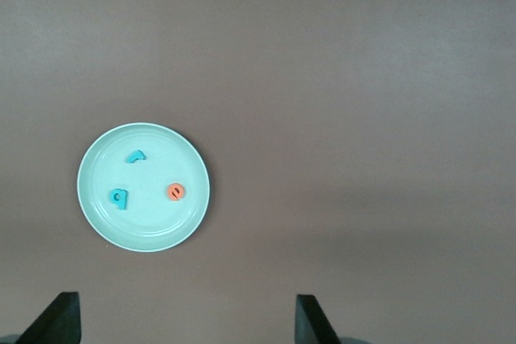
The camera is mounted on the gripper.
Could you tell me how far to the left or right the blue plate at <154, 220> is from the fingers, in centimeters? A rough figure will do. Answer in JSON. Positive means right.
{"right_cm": -8}

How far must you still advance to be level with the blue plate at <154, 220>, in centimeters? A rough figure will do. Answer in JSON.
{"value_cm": 41}

